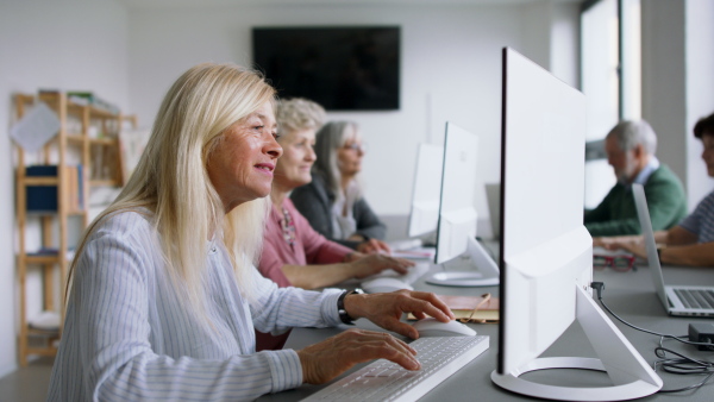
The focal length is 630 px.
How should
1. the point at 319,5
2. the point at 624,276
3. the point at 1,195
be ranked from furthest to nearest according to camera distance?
the point at 319,5 → the point at 1,195 → the point at 624,276

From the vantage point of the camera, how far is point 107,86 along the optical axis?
5.27m

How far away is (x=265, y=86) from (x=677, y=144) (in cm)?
317

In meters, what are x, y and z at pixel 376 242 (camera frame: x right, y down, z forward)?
(0.08, 0.17, 2.59)

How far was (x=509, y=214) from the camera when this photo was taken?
70cm

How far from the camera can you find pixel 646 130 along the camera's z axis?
3.44m

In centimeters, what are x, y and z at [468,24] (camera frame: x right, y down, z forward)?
(103, -163, 580)

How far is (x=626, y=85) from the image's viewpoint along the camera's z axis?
4.70m

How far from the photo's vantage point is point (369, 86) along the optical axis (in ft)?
18.9

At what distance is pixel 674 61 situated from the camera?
364 centimetres

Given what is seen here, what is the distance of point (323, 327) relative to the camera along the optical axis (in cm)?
135

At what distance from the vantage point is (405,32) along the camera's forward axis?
19.1ft

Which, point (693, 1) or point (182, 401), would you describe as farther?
point (693, 1)

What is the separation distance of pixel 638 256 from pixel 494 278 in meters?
0.94

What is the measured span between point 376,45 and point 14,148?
3.21 m

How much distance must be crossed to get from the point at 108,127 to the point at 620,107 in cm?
398

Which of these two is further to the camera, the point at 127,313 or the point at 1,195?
the point at 1,195

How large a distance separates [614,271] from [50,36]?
3.74 meters

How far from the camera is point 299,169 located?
230 centimetres

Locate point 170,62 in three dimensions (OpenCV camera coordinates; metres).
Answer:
(-1.73, -1.29, 5.84)

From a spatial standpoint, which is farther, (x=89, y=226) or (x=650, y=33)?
(x=650, y=33)

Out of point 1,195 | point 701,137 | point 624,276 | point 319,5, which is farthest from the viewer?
point 319,5

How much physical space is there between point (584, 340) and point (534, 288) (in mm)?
490
